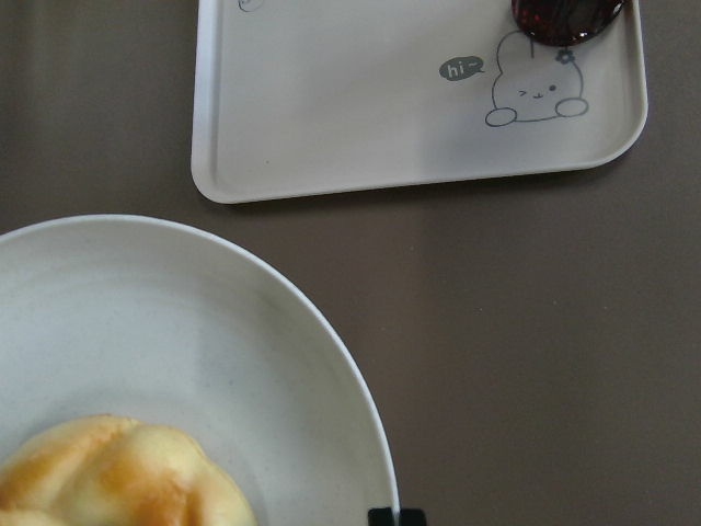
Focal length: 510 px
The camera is 319 mm above the tabletop.
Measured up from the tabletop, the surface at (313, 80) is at 0 mm.
